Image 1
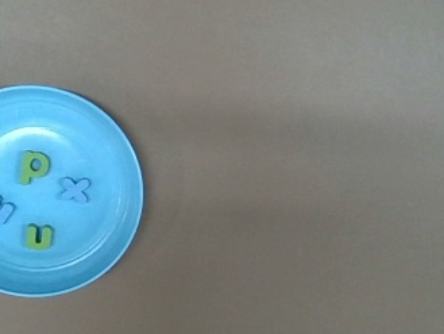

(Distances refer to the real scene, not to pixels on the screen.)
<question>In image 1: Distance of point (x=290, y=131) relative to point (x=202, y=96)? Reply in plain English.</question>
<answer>A string stretched from point (x=202, y=96) to point (x=290, y=131) would measure 3.9 inches.</answer>
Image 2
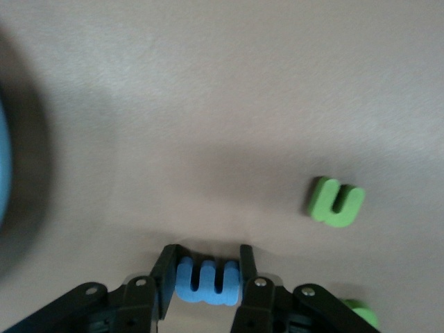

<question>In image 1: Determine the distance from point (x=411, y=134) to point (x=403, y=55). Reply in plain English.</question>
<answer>The distance separating point (x=411, y=134) and point (x=403, y=55) is roughly 3.2 inches.</answer>
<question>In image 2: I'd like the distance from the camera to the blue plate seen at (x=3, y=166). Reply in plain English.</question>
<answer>The camera is separated from the blue plate seen at (x=3, y=166) by 4.9 inches.</answer>
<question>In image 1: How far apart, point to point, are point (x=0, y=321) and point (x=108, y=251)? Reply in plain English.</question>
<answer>distance from point (x=0, y=321) to point (x=108, y=251) is roughly 5.3 inches</answer>
